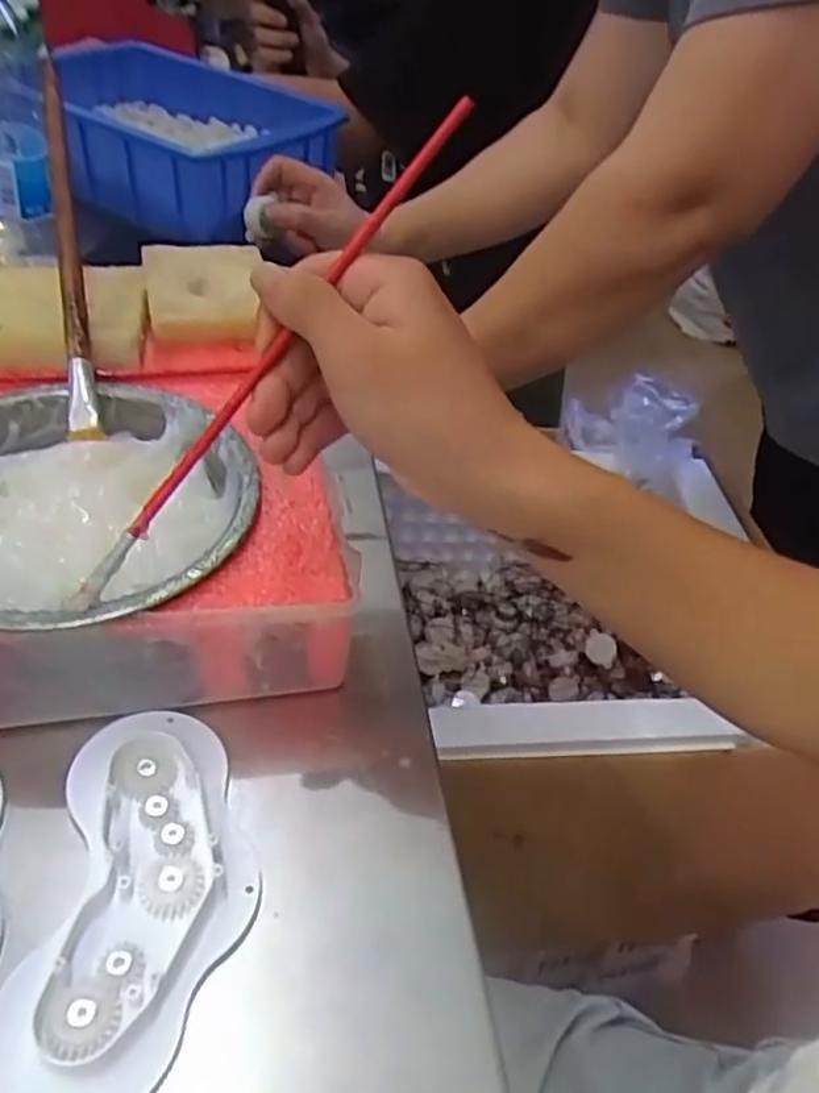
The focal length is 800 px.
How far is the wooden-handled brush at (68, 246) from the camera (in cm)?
43.4
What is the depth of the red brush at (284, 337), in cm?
31.3
